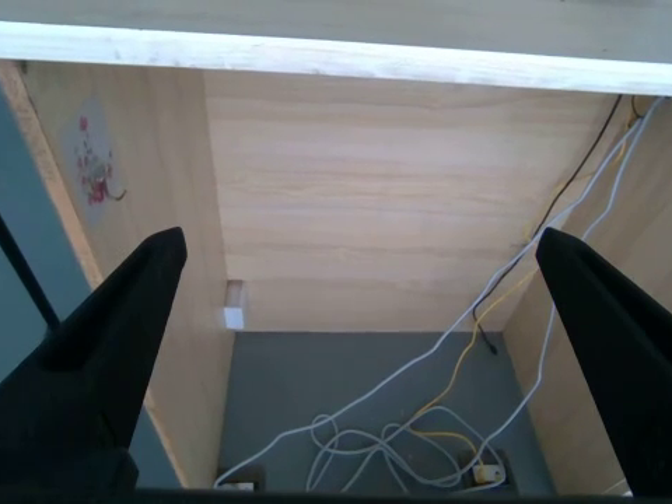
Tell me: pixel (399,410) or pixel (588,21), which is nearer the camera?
Pixel (588,21).
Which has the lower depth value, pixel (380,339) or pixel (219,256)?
Pixel (219,256).
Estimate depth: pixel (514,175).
Roughly 90.3 centimetres.
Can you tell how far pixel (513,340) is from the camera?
Roughly 120.0 centimetres.
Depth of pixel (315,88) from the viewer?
Roughly 75.6 centimetres.
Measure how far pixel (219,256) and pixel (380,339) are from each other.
Roughly 49.4 centimetres.
